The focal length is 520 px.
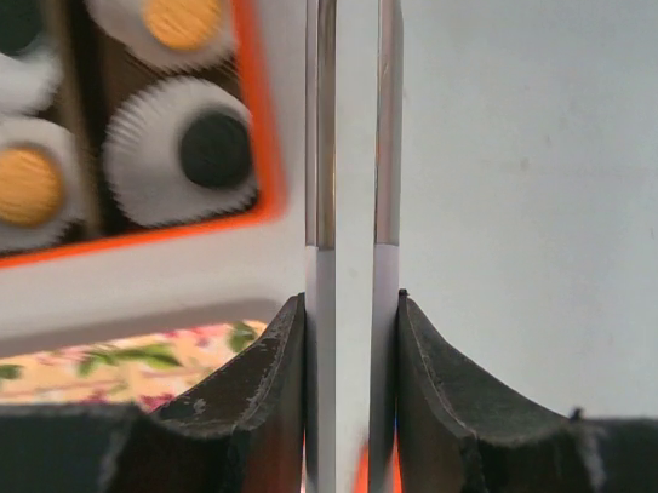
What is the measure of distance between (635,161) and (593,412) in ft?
0.533

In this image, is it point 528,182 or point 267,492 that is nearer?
point 267,492

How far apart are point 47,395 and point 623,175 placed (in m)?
0.400

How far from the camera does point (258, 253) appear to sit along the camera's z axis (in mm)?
341

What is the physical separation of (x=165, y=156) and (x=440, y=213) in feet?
0.578

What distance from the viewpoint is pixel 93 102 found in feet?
1.069

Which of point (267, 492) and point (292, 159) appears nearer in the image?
point (267, 492)

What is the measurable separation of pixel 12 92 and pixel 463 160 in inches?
11.31

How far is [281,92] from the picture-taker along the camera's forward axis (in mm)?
336

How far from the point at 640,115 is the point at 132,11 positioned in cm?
32.1

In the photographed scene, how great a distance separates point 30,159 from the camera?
33.7 centimetres

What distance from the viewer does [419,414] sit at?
83 millimetres

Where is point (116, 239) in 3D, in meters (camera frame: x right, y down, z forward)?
(-0.120, -0.004, 0.303)

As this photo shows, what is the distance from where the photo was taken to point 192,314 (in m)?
0.346

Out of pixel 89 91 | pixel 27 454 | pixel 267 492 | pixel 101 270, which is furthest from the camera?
pixel 101 270

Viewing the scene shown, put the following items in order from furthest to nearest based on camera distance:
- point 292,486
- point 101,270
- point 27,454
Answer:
point 101,270 > point 292,486 > point 27,454

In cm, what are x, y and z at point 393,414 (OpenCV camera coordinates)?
(1.5, 3.8, 11.7)

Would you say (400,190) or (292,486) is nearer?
(292,486)

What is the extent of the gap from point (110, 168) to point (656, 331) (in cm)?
35.9

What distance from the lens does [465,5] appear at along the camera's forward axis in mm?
323

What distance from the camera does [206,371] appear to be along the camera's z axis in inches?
13.52

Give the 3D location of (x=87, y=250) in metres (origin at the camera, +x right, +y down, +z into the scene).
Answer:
(-0.135, 0.002, 0.301)

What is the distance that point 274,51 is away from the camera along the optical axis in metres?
0.335
